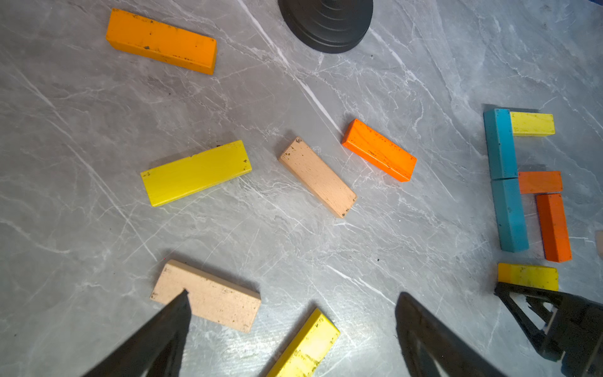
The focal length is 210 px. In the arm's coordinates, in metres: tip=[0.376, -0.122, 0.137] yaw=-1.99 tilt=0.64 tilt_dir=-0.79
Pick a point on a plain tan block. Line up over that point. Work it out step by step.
Plain tan block: at (223, 303)
Going straight down, the gripper lands at: (264, 253)
Offset right in the image: about -0.037 m
Offset up in the image: about -0.035 m
Image right, in the arm's axes = (cos(yaw), sin(yaw)) = (cos(-1.99), sin(-1.99)) = (-0.407, -0.913)
Image up, in the arm's axes = (-sin(yaw), cos(yaw)) = (0.913, -0.407)
Move = offset right * image right + offset up * image up = -0.037 * (-0.407, -0.913) + (-0.035) * (0.913, -0.407) = (-0.017, 0.048) m
Goal = tip + move = (0.376, -0.122) + (-0.017, 0.048) = (0.359, -0.074) m
Distance to move = sqrt((-0.017)^2 + 0.048^2) = 0.051 m
Already lined up (within 0.02 m)? 0.051 >= 0.02, so no
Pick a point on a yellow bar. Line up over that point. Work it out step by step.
Yellow bar: at (191, 174)
Going straight down, the gripper lands at: (264, 253)
Offset right in the image: about -0.067 m
Offset up in the image: about 0.070 m
Image right, in the arm's axes = (cos(yaw), sin(yaw)) = (cos(-1.99), sin(-1.99)) = (-0.407, -0.913)
Image up, in the arm's axes = (-sin(yaw), cos(yaw)) = (0.913, -0.407)
Move = offset right * image right + offset up * image up = -0.067 * (-0.407, -0.913) + 0.070 * (0.913, -0.407) = (0.091, 0.033) m
Goal = tip + move = (0.376, -0.122) + (0.091, 0.033) = (0.467, -0.089) m
Distance to move = sqrt(0.091^2 + 0.033^2) = 0.097 m
Already lined up (within 0.02 m)? 0.097 >= 0.02, so no
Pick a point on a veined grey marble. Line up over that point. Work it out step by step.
Veined grey marble: at (103, 113)
Going straight down, the gripper lands at: (264, 253)
Offset right in the image: about -0.145 m
Offset up in the image: about 0.121 m
Image right, in the arm's axes = (cos(yaw), sin(yaw)) = (cos(-1.99), sin(-1.99)) = (-0.407, -0.913)
Image up, in the arm's axes = (-sin(yaw), cos(yaw)) = (0.913, -0.407)
Move = offset right * image right + offset up * image up = -0.145 * (-0.407, -0.913) + 0.121 * (0.913, -0.407) = (0.169, 0.083) m
Goal = tip + move = (0.376, -0.122) + (0.169, 0.083) = (0.545, -0.039) m
Distance to move = sqrt(0.169^2 + 0.083^2) = 0.188 m
Already lined up (within 0.02 m)? 0.188 >= 0.02, so no
